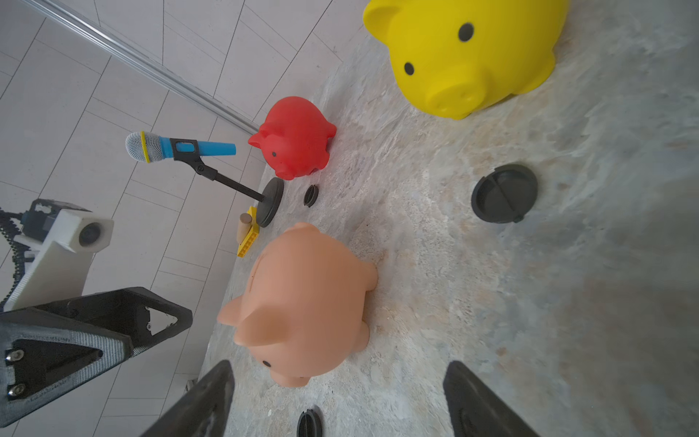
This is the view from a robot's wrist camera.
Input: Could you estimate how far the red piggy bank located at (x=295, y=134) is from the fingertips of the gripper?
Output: 33.4 cm.
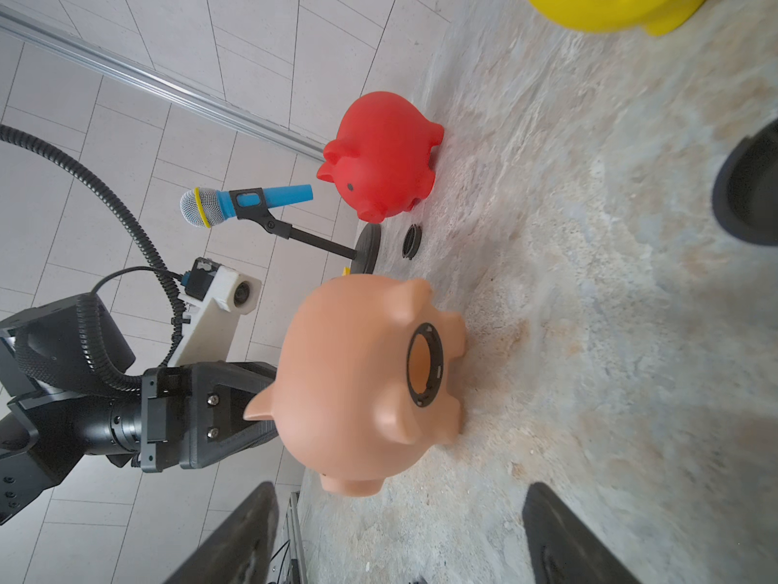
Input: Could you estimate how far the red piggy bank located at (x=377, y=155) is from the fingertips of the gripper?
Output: 29.7 cm.
